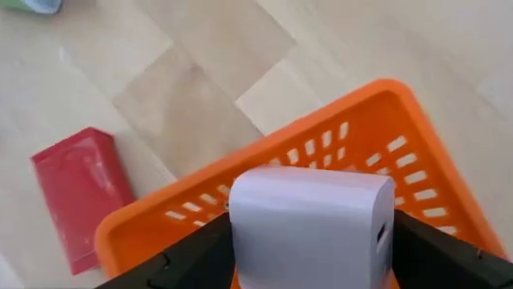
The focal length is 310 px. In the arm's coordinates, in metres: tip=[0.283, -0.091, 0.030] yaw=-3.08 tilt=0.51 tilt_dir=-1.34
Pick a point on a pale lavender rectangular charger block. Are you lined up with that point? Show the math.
Pale lavender rectangular charger block: pixel (311, 243)
Going straight down, the gripper lands at: (316, 226)
Offset right in the image ≈ -0.001 m
Offset up in the image ≈ -0.004 m
Image right, in the arm's axes = (cos(yaw), sin(yaw)) = (cos(-3.08), sin(-3.08)) = (-0.998, -0.062)
Image up, in the arm's axes = (-sin(yaw), cos(yaw)) = (0.062, -0.998)
Move = offset right * image right + offset up * image up = -0.001 * (-0.998, -0.062) + (-0.004) * (0.062, -0.998) = (0.001, 0.004) m
Goal = tip + move = (0.283, -0.091) + (0.001, 0.004) = (0.284, -0.087) m
Distance to move = sqrt(0.001^2 + 0.004^2) = 0.004 m
Lined up (within 0.02 m)? 0.004 < 0.02, so yes
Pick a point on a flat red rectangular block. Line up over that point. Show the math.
Flat red rectangular block: pixel (79, 194)
Going straight down, the gripper lands at: (316, 226)
Offset right in the image ≈ -0.109 m
Offset up in the image ≈ 0.013 m
Image right, in the arm's axes = (cos(yaw), sin(yaw)) = (cos(-3.08), sin(-3.08)) = (-0.998, -0.062)
Image up, in the arm's axes = (-sin(yaw), cos(yaw)) = (0.062, -0.998)
Move = offset right * image right + offset up * image up = -0.109 * (-0.998, -0.062) + 0.013 * (0.062, -0.998) = (0.110, -0.006) m
Goal = tip + move = (0.283, -0.091) + (0.110, -0.006) = (0.393, -0.097) m
Distance to move = sqrt(0.110^2 + (-0.006)^2) = 0.110 m
Lined up to begin with (within 0.02 m)? 0.110 >= 0.02, so no
